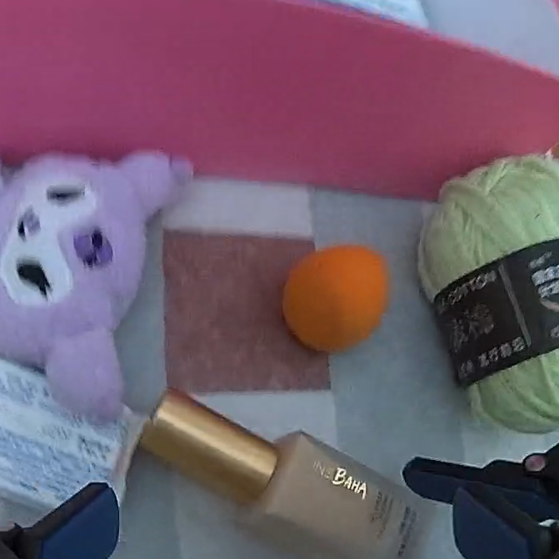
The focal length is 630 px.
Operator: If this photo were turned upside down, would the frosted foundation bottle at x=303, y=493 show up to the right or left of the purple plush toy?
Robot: Left.
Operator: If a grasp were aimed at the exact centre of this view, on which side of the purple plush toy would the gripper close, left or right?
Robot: Right.
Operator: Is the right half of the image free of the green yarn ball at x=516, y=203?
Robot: No.
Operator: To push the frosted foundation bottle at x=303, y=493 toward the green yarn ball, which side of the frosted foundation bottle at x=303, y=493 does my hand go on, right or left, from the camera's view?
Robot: Left.
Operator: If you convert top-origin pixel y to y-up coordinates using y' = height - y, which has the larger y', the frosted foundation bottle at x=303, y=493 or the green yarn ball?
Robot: The green yarn ball.
